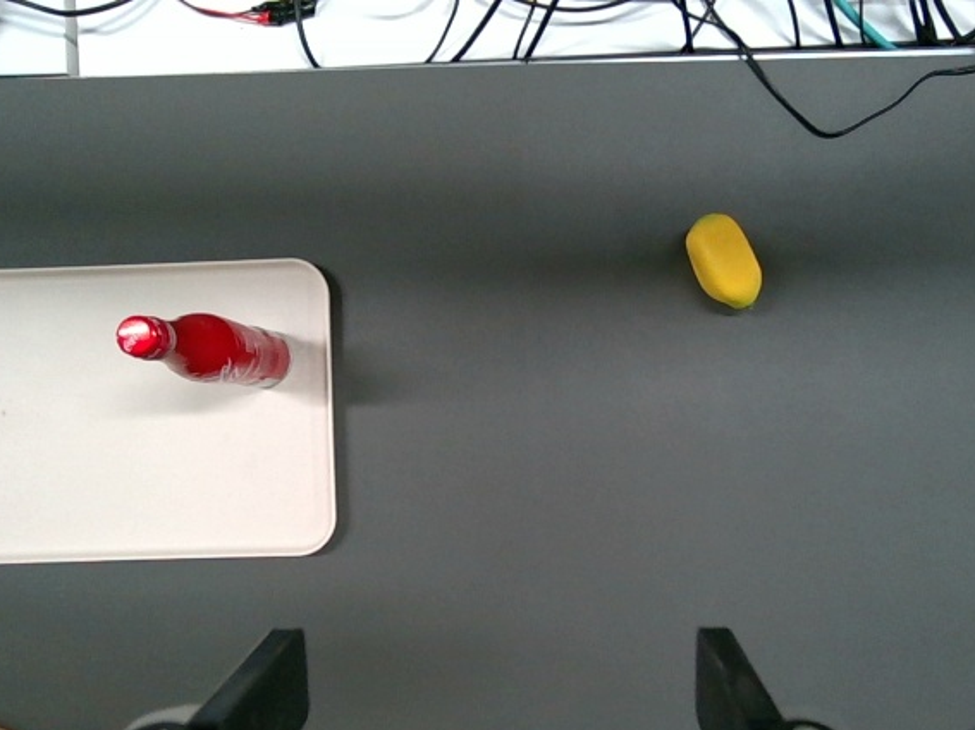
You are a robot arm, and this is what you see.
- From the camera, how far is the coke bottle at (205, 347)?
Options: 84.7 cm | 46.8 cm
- 46.8 cm
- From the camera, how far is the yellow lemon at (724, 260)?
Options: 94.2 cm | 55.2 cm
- 55.2 cm
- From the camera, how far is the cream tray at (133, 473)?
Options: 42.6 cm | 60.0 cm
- 60.0 cm
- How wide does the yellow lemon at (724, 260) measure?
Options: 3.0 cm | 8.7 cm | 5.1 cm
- 5.1 cm
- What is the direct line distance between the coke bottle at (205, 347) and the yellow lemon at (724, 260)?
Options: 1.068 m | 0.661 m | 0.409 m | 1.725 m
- 0.409 m
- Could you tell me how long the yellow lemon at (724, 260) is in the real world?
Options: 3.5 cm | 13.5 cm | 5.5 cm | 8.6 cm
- 8.6 cm
